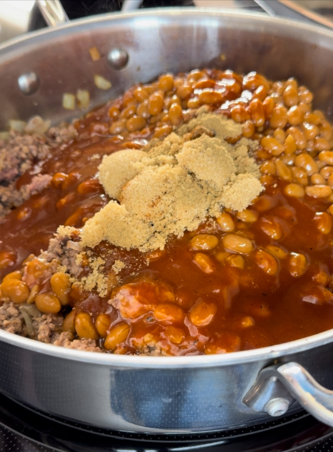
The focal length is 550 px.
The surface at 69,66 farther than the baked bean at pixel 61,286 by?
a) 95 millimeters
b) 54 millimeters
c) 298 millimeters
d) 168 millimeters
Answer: a) 95 millimeters
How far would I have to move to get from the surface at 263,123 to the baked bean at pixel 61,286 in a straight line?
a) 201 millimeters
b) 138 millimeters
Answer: b) 138 millimeters
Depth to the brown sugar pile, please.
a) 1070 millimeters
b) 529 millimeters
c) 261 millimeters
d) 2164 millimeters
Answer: c) 261 millimeters
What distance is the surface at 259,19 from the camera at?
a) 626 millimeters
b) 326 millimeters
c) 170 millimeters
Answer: b) 326 millimeters
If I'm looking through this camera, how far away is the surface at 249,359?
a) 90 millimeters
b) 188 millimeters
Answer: b) 188 millimeters
